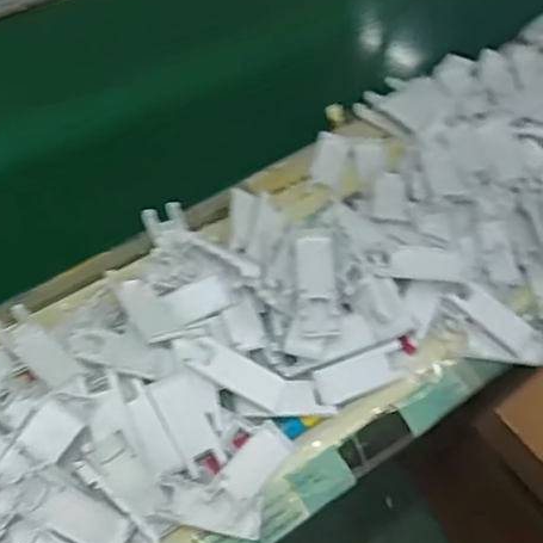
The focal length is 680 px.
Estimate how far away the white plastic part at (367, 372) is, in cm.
69.2
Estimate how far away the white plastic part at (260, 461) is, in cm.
63.6
